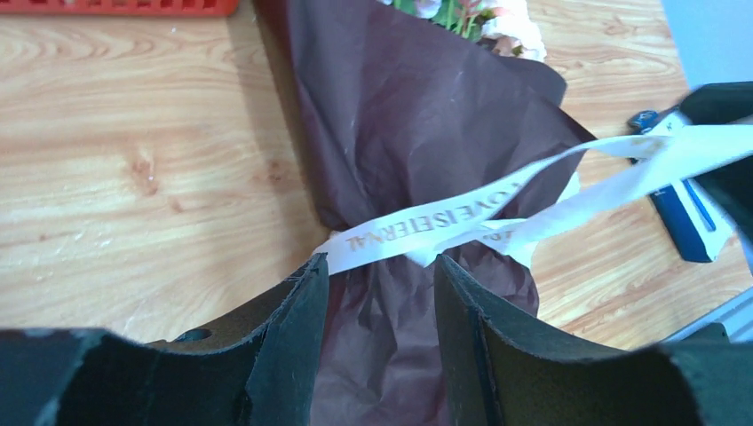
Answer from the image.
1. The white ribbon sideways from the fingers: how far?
1.0 inches to the right.
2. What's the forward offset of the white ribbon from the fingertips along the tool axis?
1.4 inches.
